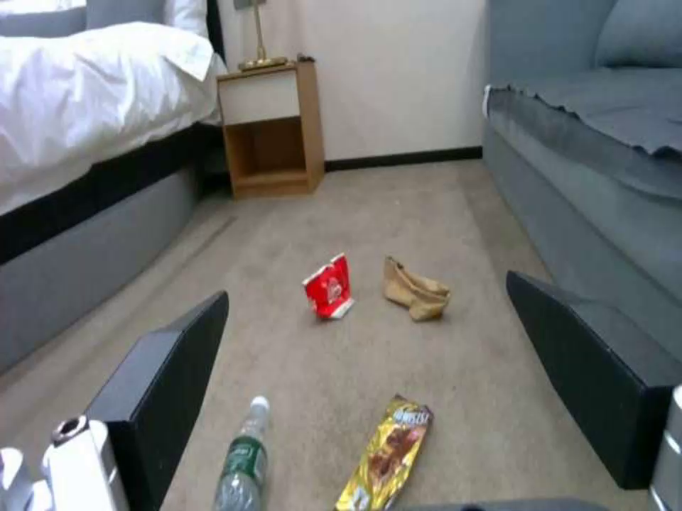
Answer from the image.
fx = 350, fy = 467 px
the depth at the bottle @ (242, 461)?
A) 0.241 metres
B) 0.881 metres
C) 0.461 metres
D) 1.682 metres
C)

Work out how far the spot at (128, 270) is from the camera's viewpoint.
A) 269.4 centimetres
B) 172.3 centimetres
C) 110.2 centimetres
C)

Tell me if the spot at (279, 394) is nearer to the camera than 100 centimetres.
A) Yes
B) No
A)

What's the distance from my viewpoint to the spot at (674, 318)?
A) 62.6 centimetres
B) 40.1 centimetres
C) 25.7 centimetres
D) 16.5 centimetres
B)

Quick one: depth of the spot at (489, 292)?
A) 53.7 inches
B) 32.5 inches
B)

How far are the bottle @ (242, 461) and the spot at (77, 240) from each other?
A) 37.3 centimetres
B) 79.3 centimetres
B)

